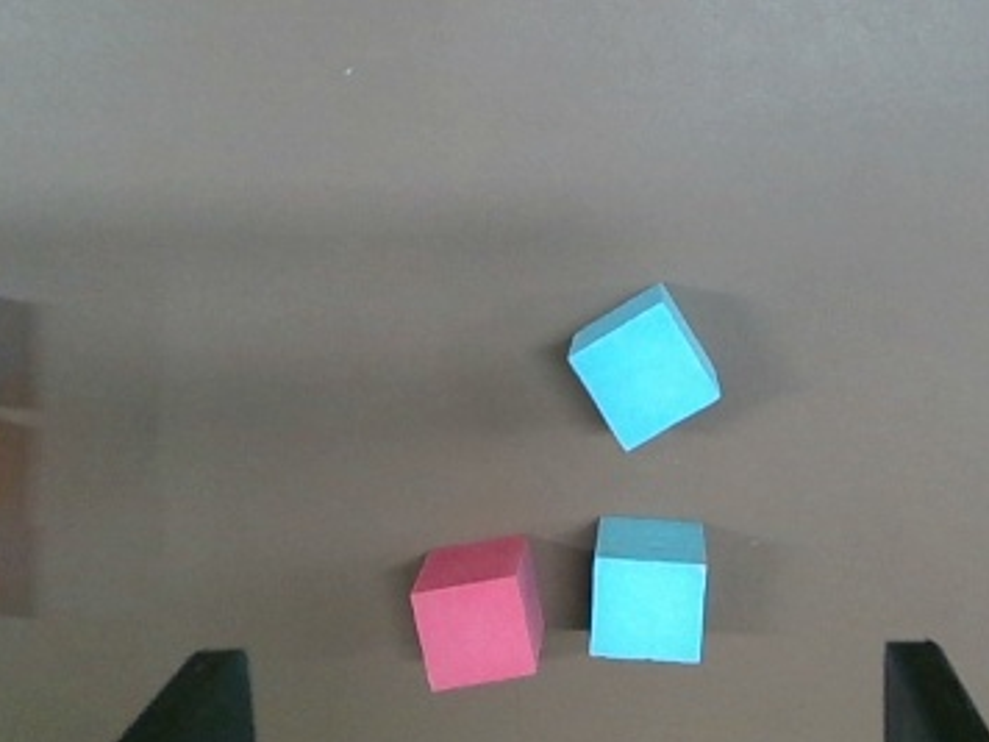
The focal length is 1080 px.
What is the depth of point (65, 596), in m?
0.647
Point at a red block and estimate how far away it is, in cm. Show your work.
Location: (479, 612)
Opposite edges: (467, 546), (489, 681)
Size in pixels = √((489 − 467)² + (681 − 546)²) = 137 px
Actual size ≈ 7.5 cm
Depth = focal length × actual size ÷ size in pixels = 1080 × 7.5 ÷ 137 = 59.1 cm
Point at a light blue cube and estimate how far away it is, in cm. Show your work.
Location: (640, 359)
Opposite edges: (611, 313), (676, 423)
Size in pixels = √((676 − 611)² + (423 − 313)²) = 128 px
Actual size ≈ 6.8 cm
Depth = focal length × actual size ÷ size in pixels = 1080 × 6.8 ÷ 128 = 57.4 cm
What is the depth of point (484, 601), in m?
0.585
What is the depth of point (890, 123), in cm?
59.9
